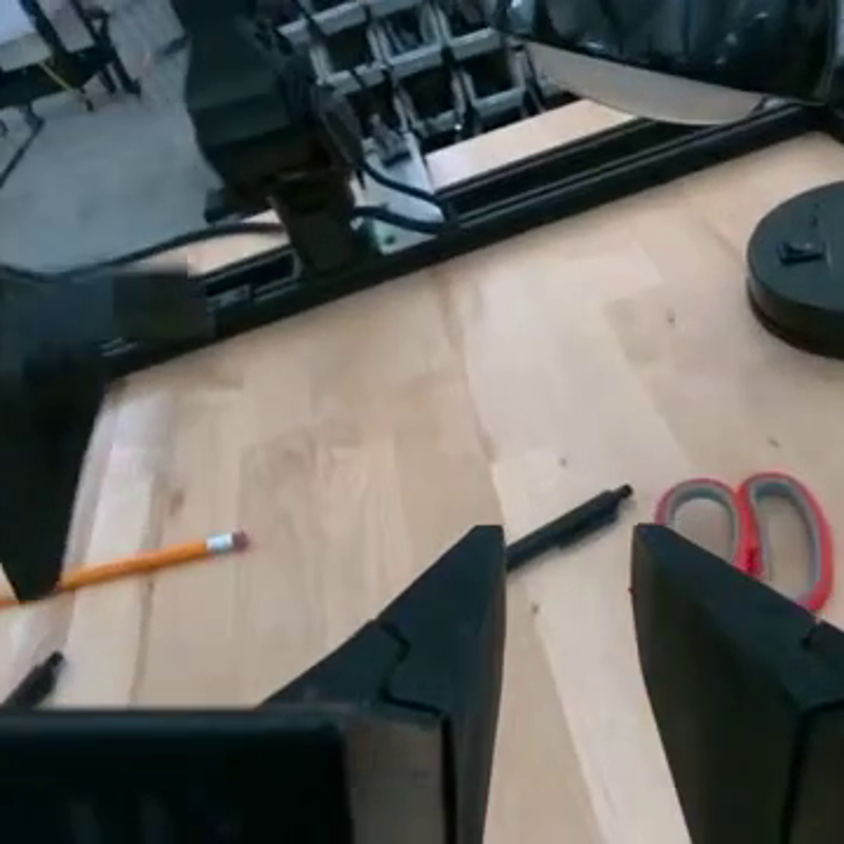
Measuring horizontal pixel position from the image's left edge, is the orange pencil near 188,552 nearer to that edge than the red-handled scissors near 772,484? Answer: yes
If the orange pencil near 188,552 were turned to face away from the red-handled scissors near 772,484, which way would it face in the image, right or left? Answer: left
